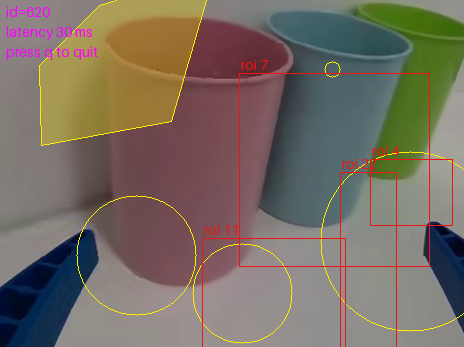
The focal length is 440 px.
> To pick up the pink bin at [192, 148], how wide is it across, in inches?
5.7 in wide.
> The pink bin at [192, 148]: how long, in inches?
Roughly 10.5 in.
